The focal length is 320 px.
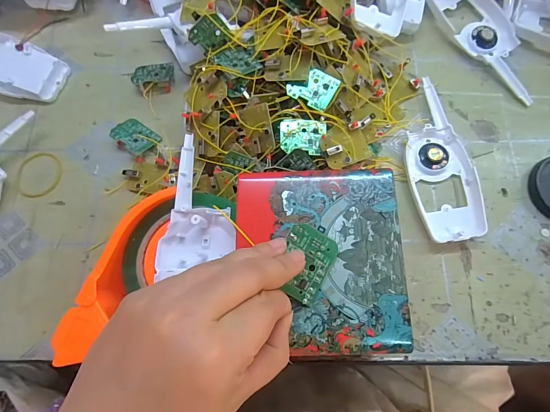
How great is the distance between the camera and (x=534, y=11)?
34.4 cm

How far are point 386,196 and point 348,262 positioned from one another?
0.051m

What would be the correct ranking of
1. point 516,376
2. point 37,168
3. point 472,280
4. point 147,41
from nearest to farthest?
1. point 472,280
2. point 37,168
3. point 147,41
4. point 516,376

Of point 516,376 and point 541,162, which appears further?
point 516,376

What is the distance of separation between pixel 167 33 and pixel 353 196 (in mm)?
274

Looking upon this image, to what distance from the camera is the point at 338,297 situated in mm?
194

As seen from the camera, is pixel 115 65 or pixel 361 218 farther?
pixel 115 65

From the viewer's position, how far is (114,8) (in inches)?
15.47

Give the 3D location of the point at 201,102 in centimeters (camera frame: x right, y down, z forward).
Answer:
(-6.8, -9.7, 30.4)

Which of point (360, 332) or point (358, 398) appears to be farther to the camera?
point (358, 398)

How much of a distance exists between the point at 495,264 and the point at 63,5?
0.526 metres

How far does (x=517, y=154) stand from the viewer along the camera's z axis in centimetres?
30.5

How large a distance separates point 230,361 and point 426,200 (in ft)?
0.811

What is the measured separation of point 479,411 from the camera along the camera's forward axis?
359 mm

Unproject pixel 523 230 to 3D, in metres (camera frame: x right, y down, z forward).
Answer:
(0.228, 0.023, 0.283)

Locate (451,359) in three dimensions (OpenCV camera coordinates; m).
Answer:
(0.147, 0.127, 0.258)

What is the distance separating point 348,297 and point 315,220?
52 millimetres

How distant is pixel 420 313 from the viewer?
0.271 meters

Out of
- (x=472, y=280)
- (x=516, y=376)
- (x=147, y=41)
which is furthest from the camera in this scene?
(x=516, y=376)

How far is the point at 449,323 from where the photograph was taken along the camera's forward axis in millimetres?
268

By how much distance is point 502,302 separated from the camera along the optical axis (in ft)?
0.877

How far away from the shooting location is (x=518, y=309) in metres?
0.264

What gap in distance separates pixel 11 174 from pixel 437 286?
0.428 m
